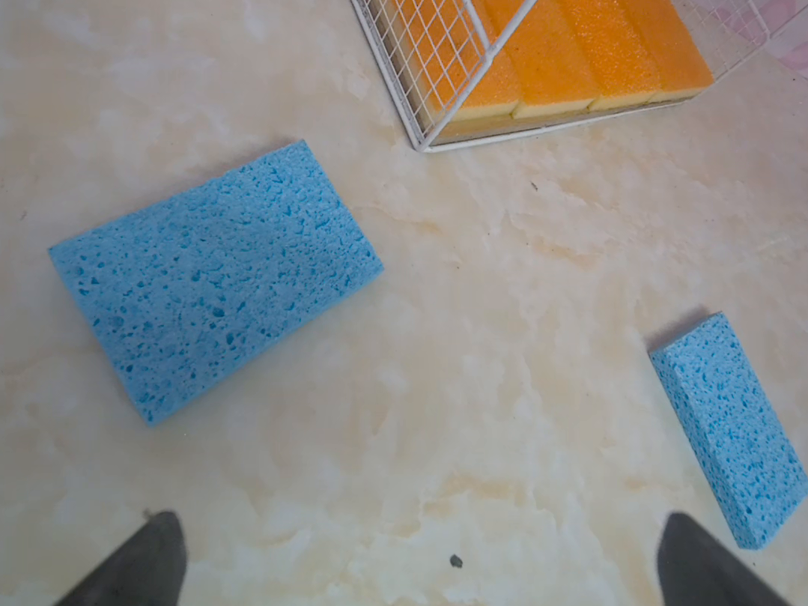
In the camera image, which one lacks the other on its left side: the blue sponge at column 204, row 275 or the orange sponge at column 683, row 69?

the blue sponge

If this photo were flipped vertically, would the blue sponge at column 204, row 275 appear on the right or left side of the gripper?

left

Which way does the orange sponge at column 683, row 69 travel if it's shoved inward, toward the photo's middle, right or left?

left

